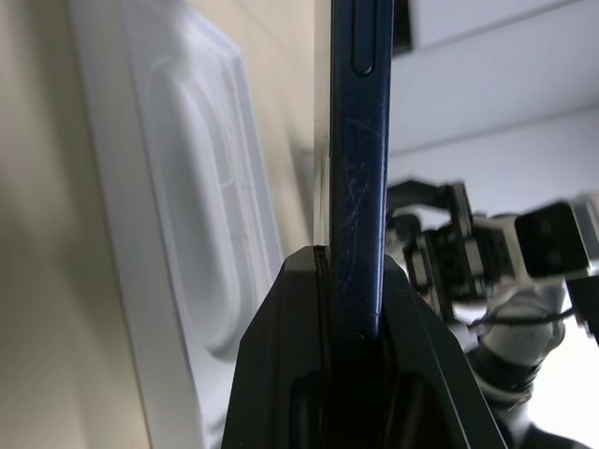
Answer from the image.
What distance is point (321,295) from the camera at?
7.2 cm.
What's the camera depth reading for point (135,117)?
14.0 cm.
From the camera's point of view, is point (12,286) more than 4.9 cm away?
Yes.
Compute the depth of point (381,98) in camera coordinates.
6.3 cm.
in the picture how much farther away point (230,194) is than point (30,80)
9.6 cm.
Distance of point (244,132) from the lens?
23.0 cm.
